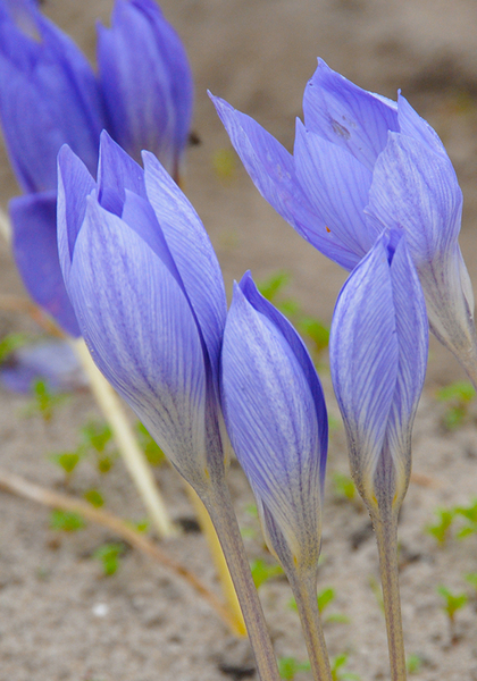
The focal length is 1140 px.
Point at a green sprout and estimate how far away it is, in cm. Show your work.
Location: (451, 605)
Edges: (446, 587), (454, 638)
Size in the image = sqrt((454 - 446)^2 + (638 - 587)^2) = 52 px
True size: about 1.1 cm
Distance from the camera = focal length * true size / size in the image = 1140 * 1.1 / 52 = 24.1 cm
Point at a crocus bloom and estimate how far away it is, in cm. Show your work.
Location: (147, 300)
Edges: (102, 136), (204, 487)
Size in the image = sqrt((204 - 102)^2 + (487 - 136)^2) = 366 px
True size: about 5.4 cm
Distance from the camera = focal length * true size / size in the image = 1140 * 5.4 / 366 = 16.8 cm
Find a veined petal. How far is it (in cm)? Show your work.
Location: (136, 343)
Edges: (89, 200), (202, 481)
Size in the image = sqrt((202 - 89)^2 + (481 - 200)^2) = 303 px
True size: about 4.4 cm
Distance from the camera = focal length * true size / size in the image = 1140 * 4.4 / 303 = 16.6 cm
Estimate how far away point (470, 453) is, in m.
0.345
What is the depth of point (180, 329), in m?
0.166
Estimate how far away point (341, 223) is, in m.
0.177
